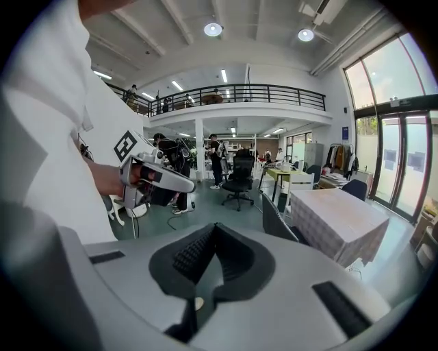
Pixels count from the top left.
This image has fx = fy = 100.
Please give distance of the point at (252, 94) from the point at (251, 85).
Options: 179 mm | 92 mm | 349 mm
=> 349 mm
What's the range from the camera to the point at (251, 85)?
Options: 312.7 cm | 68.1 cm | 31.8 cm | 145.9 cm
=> 312.7 cm
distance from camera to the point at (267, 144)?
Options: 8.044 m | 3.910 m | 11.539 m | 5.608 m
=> 5.608 m
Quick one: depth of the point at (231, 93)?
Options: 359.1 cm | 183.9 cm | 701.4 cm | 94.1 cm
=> 359.1 cm
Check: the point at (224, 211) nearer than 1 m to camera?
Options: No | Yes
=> No
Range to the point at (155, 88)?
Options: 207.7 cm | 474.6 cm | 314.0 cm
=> 474.6 cm
